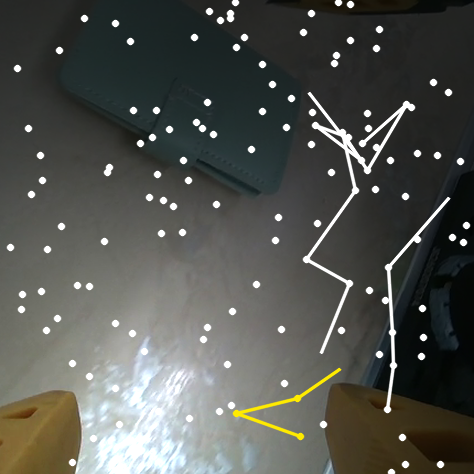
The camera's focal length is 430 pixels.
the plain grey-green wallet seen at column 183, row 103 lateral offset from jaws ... 0.9 cm to the left.
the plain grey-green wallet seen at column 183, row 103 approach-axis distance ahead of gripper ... 12.8 cm.
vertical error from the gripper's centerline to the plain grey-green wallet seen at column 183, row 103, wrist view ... 4.7 cm up.
